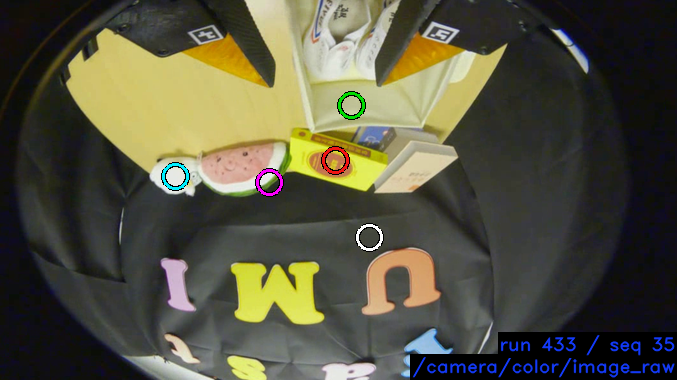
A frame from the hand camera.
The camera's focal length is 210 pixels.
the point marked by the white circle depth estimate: 30.0 in
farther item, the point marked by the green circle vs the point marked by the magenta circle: The point marked by the magenta circle
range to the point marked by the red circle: 21.7 in
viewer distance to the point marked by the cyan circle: 19.7 in
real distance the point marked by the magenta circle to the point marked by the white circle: 17.3 in
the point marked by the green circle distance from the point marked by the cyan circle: 22.8 in
